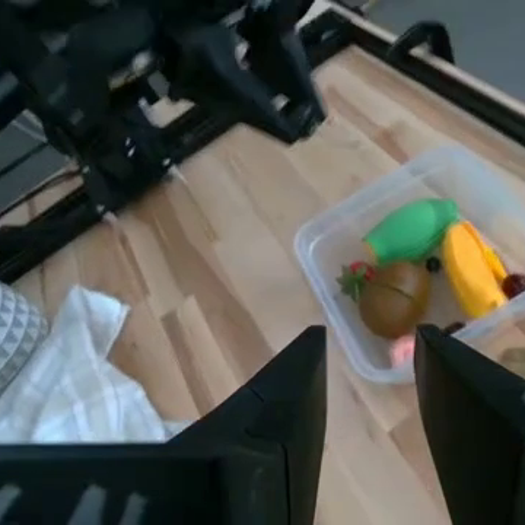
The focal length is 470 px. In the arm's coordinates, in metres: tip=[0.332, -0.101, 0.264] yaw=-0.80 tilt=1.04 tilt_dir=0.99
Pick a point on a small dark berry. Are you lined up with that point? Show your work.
Small dark berry: at (433, 264)
Spot straight below the gripper: (489, 520)
Error right in the picture ~ -0.008 m
Error up in the picture ~ 0.200 m
Picture right, in the arm's axes = (cos(yaw), sin(yaw)) = (cos(-0.80), sin(-0.80)) = (0.697, -0.717)
Picture up, in the arm's axes = (-sin(yaw), cos(yaw)) = (0.717, 0.697)
Move = error right * picture right + error up * picture up = -0.008 * (0.697, -0.717) + 0.200 * (0.717, 0.697) = (0.138, 0.145) m
New position = tip + move = (0.332, -0.101) + (0.138, 0.145) = (0.470, 0.044) m
Length of the move = sqrt(0.138**2 + 0.145**2) = 0.200 m
Lined up (within 0.02 m)? 0.200 >= 0.02, so no
